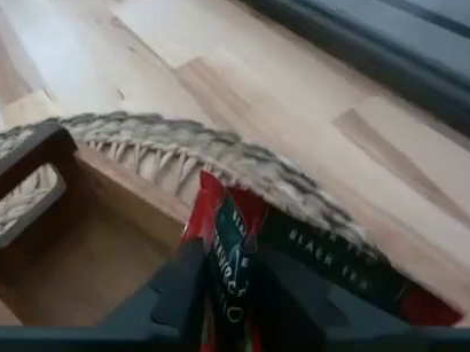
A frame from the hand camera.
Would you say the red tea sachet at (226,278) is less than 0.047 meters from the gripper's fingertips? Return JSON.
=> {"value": true}
